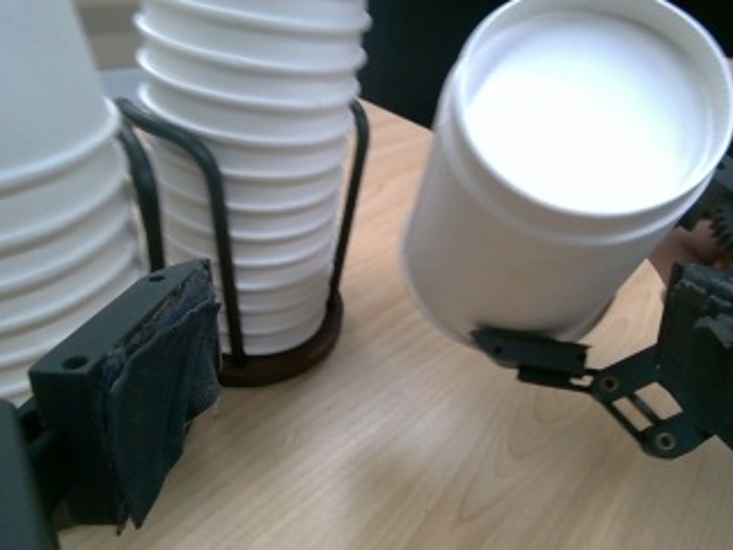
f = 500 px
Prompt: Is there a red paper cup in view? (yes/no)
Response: No

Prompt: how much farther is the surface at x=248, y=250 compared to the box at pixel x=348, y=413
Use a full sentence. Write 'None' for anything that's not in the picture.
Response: None

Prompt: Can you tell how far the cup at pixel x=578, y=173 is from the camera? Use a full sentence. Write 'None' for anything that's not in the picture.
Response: Seen from the camera, the cup at pixel x=578, y=173 lies at a depth of 0.126 m.

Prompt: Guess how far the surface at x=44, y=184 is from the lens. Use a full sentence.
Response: Measured from the camera, the surface at x=44, y=184 is 0.131 m away.

